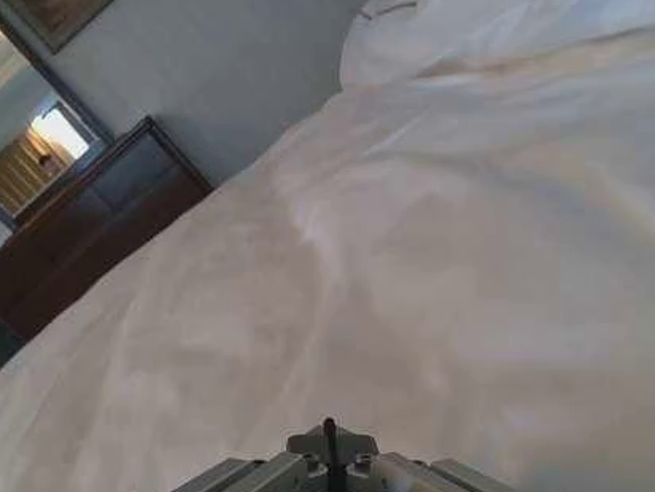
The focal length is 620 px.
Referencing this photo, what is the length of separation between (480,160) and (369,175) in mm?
116

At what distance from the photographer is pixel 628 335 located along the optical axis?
9.10 inches

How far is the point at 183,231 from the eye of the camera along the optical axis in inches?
43.63

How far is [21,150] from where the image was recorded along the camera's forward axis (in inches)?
119.19

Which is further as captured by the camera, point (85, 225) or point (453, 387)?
point (85, 225)

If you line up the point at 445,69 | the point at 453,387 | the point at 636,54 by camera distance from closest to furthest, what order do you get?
the point at 453,387 < the point at 636,54 < the point at 445,69

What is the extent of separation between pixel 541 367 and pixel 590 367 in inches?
0.83

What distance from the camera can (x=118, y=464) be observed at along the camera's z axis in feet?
1.45

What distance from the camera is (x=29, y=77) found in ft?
9.76

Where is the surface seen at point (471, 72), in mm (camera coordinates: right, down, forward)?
(156, -187, 705)

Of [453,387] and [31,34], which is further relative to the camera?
[31,34]

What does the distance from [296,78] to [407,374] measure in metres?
3.10

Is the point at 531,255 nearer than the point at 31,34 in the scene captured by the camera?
Yes

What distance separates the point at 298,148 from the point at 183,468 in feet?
2.34

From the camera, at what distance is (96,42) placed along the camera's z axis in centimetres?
303.1

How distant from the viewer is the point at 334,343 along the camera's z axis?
37.1 centimetres

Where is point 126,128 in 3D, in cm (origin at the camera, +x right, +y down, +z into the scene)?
(-100.4, -58.3, 312.8)

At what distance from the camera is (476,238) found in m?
0.35

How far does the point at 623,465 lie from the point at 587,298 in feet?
0.27

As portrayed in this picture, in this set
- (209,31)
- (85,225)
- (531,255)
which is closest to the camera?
(531,255)

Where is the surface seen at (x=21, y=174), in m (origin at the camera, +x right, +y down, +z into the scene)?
(-1.512, -0.352, 3.045)

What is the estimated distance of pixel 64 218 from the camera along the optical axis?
107.30 inches

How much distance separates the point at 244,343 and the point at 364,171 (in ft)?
0.59
